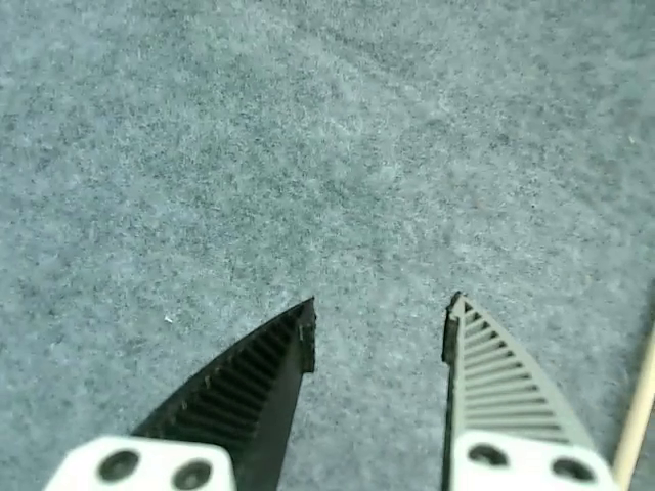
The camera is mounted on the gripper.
Operator: What is the distance between the camera and the point at 317,447, in cm? Number only.
Robot: 16.0
Operator: What is the distance between the camera and the point at 38,446, in cm? Number only.
Robot: 16.2
Operator: What is the distance between the camera and the point at 411,460, in cm? Number only.
Robot: 16.2
Operator: What is the distance between the camera and the point at 348,390, in cm? Number only.
Robot: 16.3
